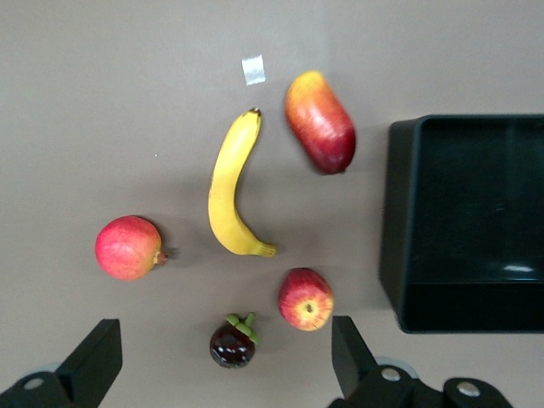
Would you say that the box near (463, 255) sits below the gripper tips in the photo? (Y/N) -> N
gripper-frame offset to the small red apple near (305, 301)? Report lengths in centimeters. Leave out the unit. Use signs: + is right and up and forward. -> (7.5, -9.6, 26.3)
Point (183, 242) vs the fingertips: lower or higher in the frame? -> higher
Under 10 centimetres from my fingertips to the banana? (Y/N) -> N
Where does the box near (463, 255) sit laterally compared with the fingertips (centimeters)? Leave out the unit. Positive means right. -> 29.8
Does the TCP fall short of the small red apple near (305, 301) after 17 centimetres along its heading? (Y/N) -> Y
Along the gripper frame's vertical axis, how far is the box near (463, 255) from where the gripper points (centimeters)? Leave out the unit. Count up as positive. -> -5.4
